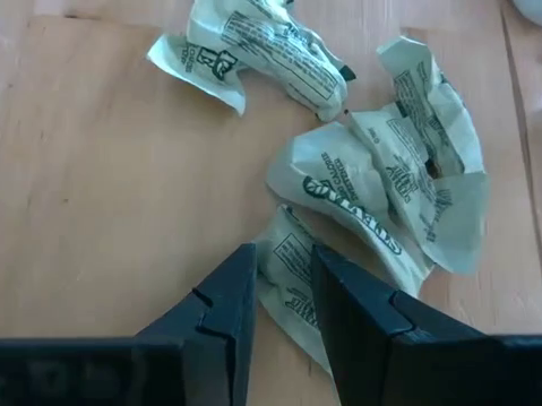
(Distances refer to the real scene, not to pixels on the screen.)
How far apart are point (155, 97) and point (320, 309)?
8.2 centimetres

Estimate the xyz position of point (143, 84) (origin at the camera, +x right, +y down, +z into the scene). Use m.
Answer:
(-0.042, -0.039, 0.119)

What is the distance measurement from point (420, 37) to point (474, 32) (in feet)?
0.077

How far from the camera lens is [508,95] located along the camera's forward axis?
140 mm

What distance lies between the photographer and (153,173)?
0.112 m

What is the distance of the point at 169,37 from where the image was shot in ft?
0.359

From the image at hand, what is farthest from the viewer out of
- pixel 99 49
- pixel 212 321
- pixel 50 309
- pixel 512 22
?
pixel 512 22

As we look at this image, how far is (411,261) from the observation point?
106 mm

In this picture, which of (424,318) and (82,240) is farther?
(82,240)

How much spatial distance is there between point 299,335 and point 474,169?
0.073 meters

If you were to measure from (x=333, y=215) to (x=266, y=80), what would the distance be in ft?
0.171

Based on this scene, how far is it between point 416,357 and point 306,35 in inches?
3.96

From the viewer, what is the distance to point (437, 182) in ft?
0.378

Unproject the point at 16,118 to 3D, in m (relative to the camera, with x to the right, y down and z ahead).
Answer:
(-0.078, -0.026, 0.109)

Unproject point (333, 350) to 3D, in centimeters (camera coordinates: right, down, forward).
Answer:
(1.5, 3.5, 8.9)

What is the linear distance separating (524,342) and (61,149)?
118 millimetres

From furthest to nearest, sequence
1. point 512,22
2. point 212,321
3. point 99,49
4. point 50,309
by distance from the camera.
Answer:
point 512,22 > point 99,49 > point 50,309 > point 212,321

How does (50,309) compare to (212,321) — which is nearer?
(212,321)

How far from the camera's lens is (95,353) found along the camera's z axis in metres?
0.033

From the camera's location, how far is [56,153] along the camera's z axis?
0.357ft

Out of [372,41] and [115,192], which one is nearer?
[115,192]

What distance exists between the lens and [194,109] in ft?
0.391

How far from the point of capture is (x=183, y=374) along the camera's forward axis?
3.5cm
